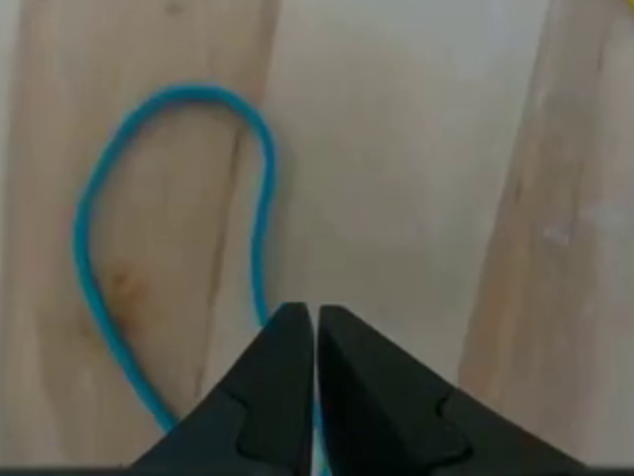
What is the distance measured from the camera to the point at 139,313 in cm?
11.8

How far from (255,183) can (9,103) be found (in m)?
0.046

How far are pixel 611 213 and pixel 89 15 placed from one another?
0.097 meters

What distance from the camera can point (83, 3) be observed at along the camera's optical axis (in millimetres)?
106

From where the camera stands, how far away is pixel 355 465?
0.083 metres

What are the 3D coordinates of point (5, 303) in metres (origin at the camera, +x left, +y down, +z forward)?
(0.059, 0.012, 0.116)

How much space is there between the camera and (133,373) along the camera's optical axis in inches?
4.71

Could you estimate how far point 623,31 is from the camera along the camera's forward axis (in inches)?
4.43

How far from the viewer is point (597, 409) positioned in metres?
0.128

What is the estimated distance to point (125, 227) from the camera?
115mm

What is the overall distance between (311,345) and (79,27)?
67 millimetres

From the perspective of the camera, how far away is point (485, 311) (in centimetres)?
12.2

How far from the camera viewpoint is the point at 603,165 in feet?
0.385

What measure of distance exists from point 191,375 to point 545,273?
6.8 centimetres

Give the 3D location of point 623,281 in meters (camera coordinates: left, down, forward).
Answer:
(-0.055, 0.008, 0.122)

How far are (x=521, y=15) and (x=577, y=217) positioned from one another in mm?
37

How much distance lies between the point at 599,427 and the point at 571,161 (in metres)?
0.051

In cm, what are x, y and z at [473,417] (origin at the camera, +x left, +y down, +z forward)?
(-1.6, 1.9, 7.1)
